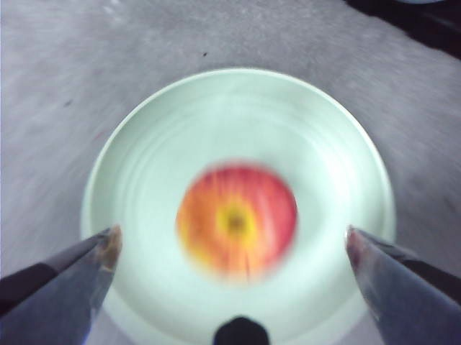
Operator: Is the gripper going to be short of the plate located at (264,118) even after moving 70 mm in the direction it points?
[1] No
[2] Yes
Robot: 2
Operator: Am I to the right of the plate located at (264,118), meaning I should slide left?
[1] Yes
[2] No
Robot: 2
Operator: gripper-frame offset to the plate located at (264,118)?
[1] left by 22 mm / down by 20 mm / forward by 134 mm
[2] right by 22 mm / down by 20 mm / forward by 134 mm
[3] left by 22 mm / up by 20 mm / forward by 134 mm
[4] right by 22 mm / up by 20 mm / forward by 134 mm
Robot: 4
